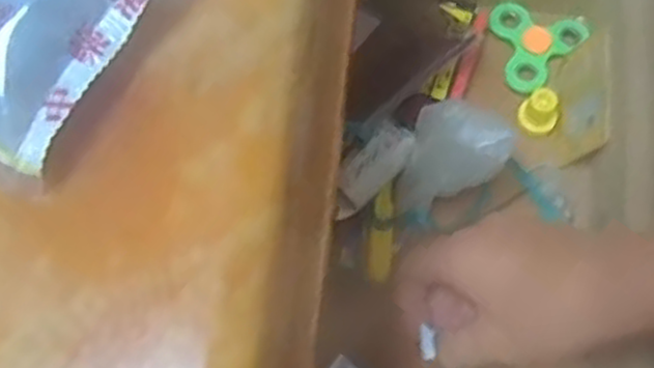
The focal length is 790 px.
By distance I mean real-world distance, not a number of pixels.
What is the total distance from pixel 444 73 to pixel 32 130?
36.7 centimetres

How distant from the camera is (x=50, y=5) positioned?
0.207 meters

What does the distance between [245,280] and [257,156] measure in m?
0.035

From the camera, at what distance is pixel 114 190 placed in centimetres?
21.3

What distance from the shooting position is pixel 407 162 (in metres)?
0.495

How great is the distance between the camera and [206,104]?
0.218 metres

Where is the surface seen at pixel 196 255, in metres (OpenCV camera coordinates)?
(-0.033, 0.018, 0.204)

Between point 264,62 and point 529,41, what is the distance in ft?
1.226

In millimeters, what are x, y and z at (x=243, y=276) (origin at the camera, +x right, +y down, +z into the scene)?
(-22, 24, 204)

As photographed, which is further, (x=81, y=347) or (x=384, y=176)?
(x=384, y=176)

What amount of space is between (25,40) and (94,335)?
77mm

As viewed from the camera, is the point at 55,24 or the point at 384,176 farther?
the point at 384,176

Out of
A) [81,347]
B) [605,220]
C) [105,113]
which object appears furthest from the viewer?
[605,220]

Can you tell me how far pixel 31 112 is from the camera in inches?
8.14

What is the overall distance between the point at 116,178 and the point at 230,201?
0.032 m

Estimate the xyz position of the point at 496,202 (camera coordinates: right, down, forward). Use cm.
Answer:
(11.2, 1.2, 52.0)

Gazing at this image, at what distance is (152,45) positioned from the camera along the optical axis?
22.7 cm

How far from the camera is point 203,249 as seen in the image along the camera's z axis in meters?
0.205

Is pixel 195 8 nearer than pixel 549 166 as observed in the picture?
Yes

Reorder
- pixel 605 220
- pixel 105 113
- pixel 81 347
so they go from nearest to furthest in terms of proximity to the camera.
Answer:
pixel 81 347 → pixel 105 113 → pixel 605 220

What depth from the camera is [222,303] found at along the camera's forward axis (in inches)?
7.91

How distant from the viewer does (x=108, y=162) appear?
0.707 feet
